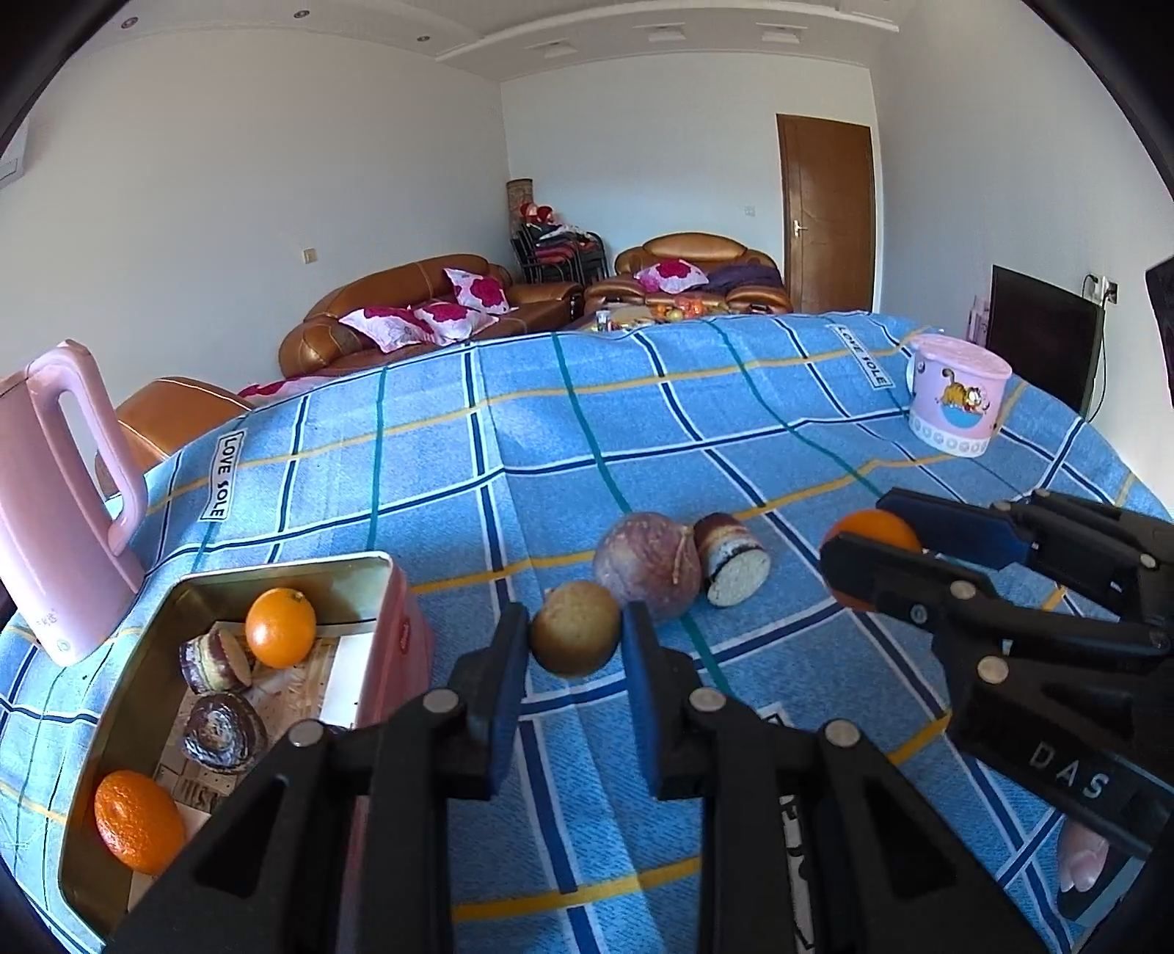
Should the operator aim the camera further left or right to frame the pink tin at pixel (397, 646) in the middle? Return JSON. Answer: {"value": "left"}
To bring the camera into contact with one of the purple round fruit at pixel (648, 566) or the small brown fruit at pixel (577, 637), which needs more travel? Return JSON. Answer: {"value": "the purple round fruit"}
